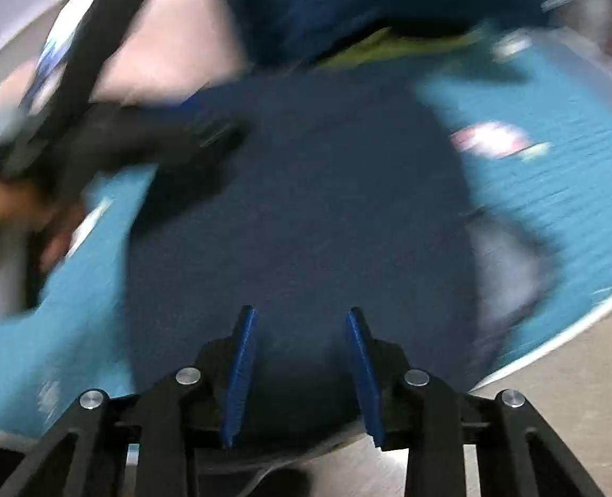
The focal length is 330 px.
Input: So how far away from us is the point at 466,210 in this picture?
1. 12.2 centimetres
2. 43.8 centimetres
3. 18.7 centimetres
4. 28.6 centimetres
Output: 3.
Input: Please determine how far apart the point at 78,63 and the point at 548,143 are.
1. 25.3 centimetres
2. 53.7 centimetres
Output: 2.
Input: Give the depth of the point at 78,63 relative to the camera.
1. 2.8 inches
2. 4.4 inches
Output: 2.
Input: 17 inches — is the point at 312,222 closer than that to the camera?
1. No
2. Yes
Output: 2.
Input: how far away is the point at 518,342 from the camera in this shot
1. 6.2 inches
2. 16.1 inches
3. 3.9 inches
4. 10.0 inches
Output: 4.
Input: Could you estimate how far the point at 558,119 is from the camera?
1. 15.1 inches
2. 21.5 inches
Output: 1.
